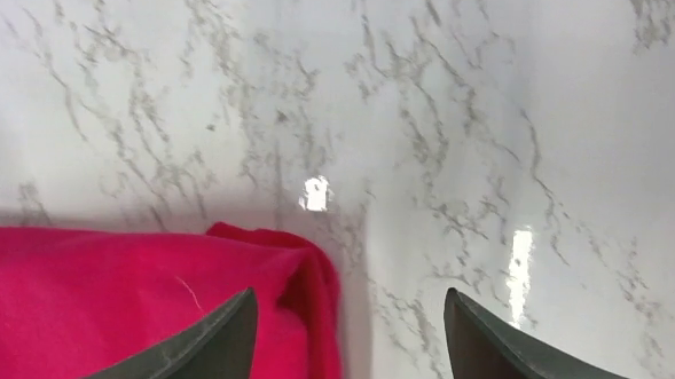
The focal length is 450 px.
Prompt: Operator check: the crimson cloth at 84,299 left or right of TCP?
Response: left

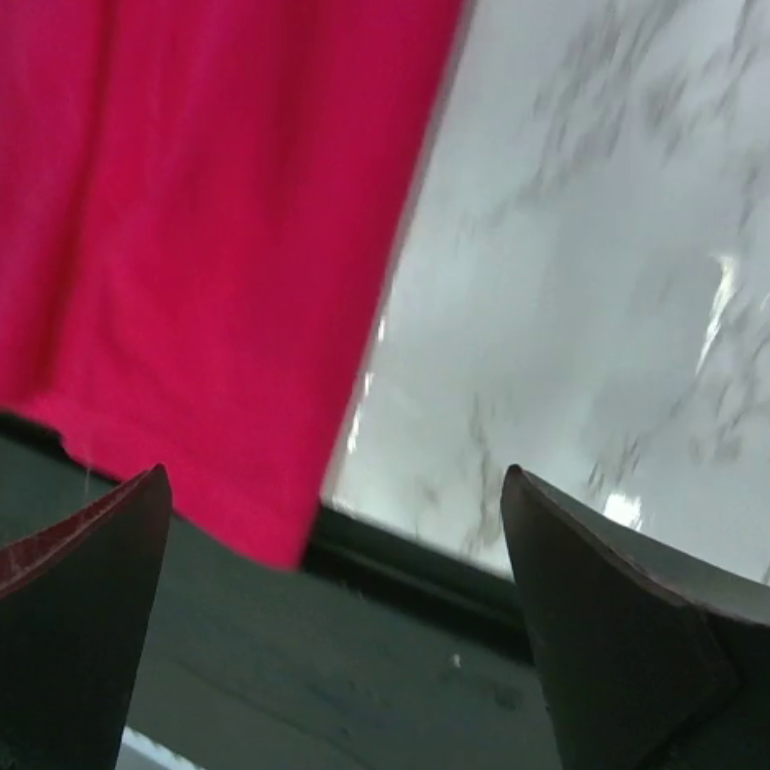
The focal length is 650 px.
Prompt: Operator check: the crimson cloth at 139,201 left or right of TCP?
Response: left

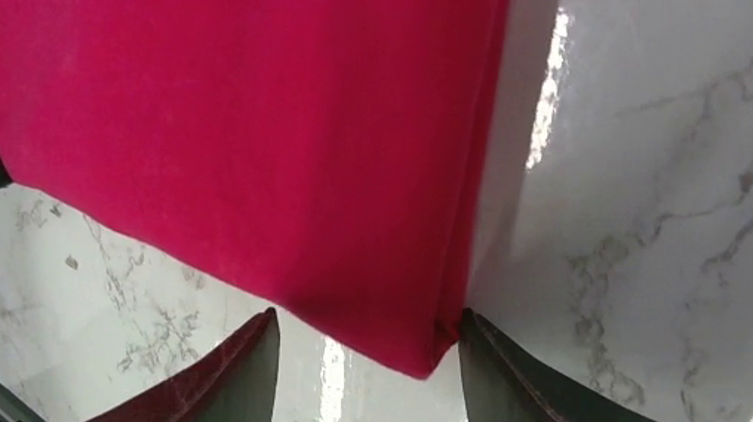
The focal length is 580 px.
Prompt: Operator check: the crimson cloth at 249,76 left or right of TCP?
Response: left

